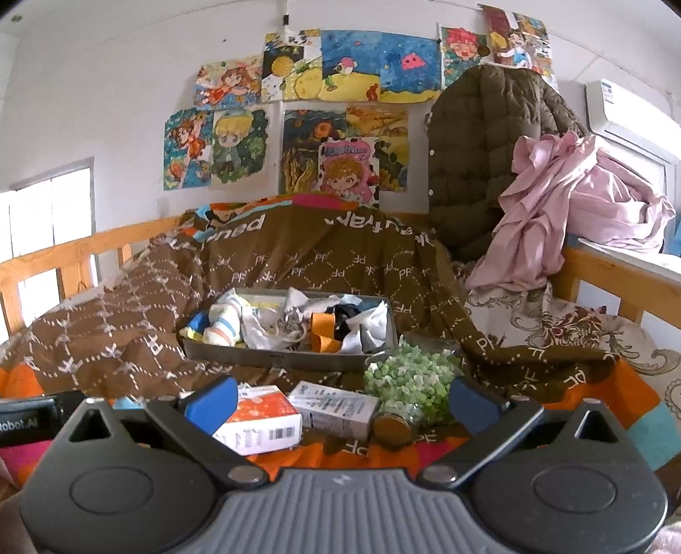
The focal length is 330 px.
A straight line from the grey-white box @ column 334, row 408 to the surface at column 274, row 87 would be 132.1cm long.
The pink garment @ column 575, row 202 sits 55.2cm from the camera.
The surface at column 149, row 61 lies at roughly 118.9cm from the camera.
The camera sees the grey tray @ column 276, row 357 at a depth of 48.8cm.
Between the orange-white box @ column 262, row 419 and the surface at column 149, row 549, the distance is 31.4cm.
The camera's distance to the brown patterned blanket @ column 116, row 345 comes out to 40.7cm.
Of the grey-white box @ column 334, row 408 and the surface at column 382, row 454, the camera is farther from the grey-white box @ column 334, row 408.
